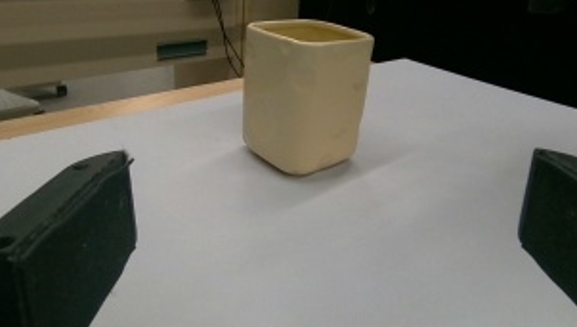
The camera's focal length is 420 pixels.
[request] What's the depth to the cup at <308, 94>? Roughly is fine.
[reply] 0.30 m
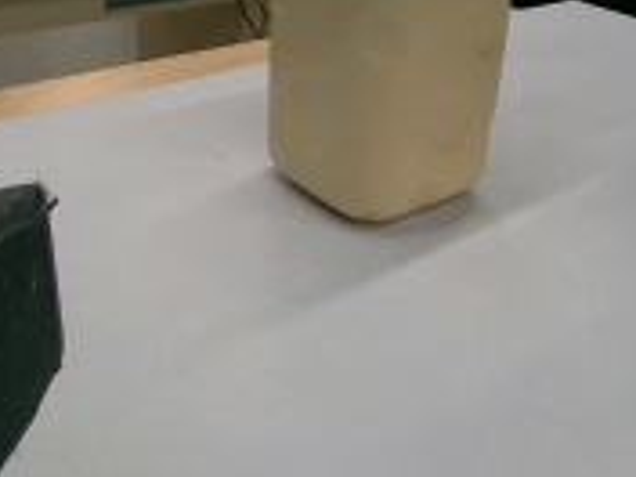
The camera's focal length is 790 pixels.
[request] What's the depth to the cup at <392, 74>? Roughly is fine.
[reply] 0.29 m
